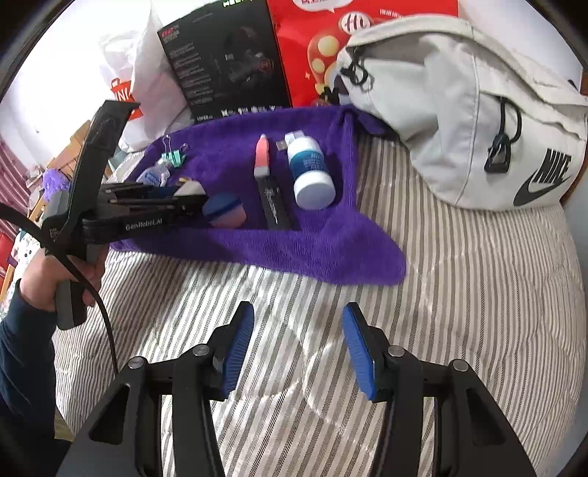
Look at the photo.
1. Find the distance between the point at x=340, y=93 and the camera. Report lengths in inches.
Its depth is about 9.4in.
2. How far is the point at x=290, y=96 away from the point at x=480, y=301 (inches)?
Around 13.8in.
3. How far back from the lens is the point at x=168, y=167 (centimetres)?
Estimated at 27.1cm.
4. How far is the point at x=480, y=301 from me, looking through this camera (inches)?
Roughly 5.5in from the viewpoint.
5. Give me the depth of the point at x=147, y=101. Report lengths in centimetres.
It's roughly 27.3cm from the lens.
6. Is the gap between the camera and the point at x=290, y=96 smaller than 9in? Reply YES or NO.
NO
